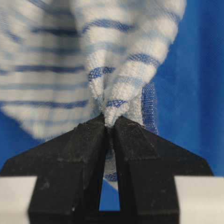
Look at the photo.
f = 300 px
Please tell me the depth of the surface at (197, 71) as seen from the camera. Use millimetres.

Around 239 millimetres.

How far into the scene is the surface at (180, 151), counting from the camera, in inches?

Around 3.9 inches.

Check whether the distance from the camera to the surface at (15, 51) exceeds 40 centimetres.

No.

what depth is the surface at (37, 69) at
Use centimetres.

Around 21.9 centimetres.

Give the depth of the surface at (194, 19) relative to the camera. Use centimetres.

Around 23.3 centimetres.

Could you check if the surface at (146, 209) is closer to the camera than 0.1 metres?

Yes.

